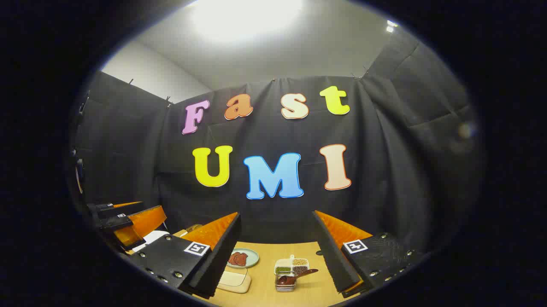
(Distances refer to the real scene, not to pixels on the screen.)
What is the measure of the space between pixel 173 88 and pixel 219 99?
1592 millimetres

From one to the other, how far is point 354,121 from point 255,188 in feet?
2.768

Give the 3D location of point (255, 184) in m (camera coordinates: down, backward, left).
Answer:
(0.198, -0.822, 0.113)

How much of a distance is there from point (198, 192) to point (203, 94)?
0.964m

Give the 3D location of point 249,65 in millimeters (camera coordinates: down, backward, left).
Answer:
(-1962, -2012, 461)

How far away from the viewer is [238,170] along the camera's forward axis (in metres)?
0.855

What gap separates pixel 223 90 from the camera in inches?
40.64

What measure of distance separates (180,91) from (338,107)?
2.432 meters

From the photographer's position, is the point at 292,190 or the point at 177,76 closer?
the point at 292,190

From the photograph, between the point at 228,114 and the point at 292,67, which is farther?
the point at 292,67

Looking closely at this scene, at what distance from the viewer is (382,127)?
69.3 cm

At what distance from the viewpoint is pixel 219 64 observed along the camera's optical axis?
1847mm

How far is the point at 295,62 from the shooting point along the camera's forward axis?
1999 mm

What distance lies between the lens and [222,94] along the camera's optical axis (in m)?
1.021

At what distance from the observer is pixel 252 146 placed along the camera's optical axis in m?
0.879

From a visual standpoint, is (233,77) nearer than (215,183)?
No

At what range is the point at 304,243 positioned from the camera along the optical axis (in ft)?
2.245
